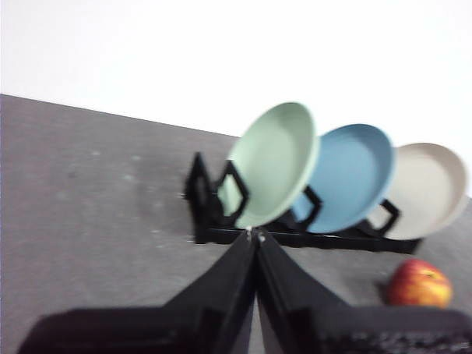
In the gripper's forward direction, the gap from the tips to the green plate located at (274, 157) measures 39 cm.
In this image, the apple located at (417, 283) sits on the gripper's right.
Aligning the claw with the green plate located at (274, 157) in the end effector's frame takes 3 cm right and 10 cm down.
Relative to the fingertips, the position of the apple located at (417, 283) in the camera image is lower.
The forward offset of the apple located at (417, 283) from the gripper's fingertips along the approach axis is 25 cm.
